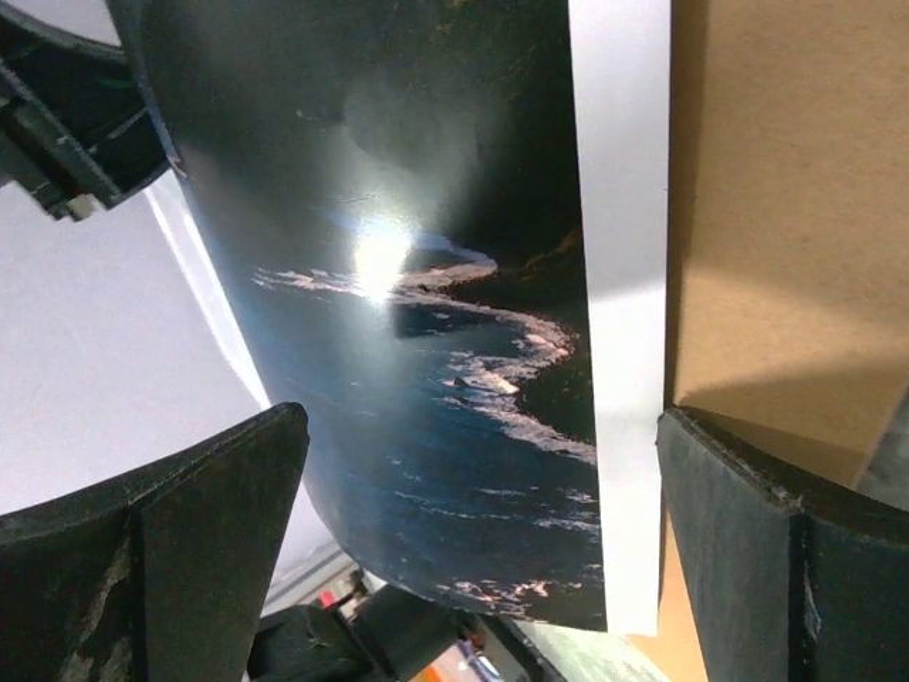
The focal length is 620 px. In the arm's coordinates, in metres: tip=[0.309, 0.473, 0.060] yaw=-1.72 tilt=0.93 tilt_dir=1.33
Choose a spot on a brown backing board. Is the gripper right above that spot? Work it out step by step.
Brown backing board: at (861, 110)
Going straight down, the gripper lands at: (509, 400)
Error right in the image: about 0.040 m
Error up in the image: about 0.080 m
Image right, in the arm's axes = (cos(yaw), sin(yaw)) = (cos(-1.72), sin(-1.72)) = (-0.149, -0.989)
Image up, in the arm's axes = (-sin(yaw), cos(yaw)) = (0.989, -0.149)
Move = error right * image right + error up * image up = 0.040 * (-0.149, -0.989) + 0.080 * (0.989, -0.149) = (0.073, -0.051) m
New position = tip + move = (0.309, 0.473) + (0.073, -0.051) = (0.382, 0.422) m
Length of the move = sqrt(0.073^2 + (-0.051)^2) = 0.089 m
Lined up (within 0.02 m)? 0.089 >= 0.02, so no
